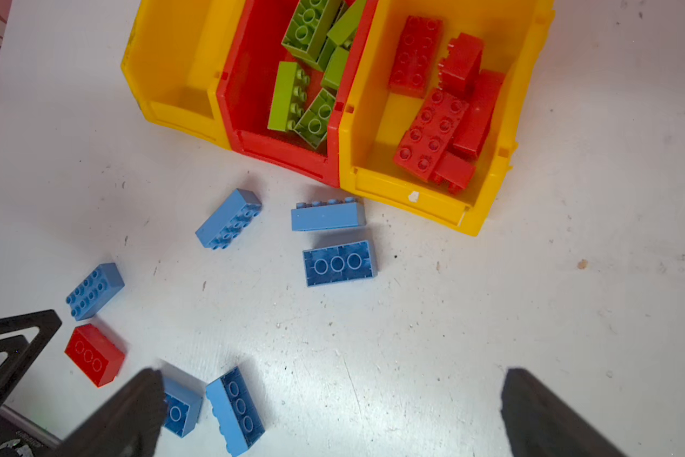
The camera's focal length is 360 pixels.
Would someone who claims the yellow bin @ x=494, y=1 lies right of the image centre be mistaken?
no
If the image is split into two equal columns numbered 0 and 1 from the left, which holds the light blue lego @ x=101, y=283, column 0 or column 1?
column 0
